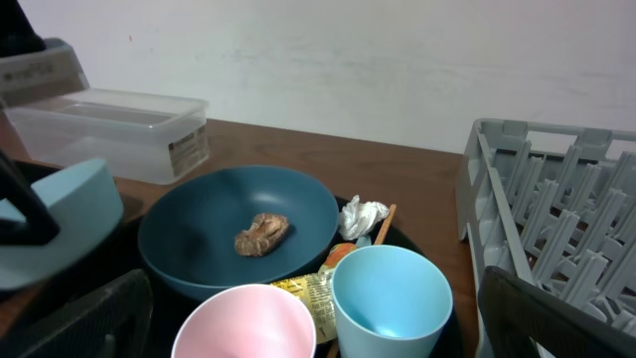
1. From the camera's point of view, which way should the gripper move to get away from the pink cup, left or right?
Right
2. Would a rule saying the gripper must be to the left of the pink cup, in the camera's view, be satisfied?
No
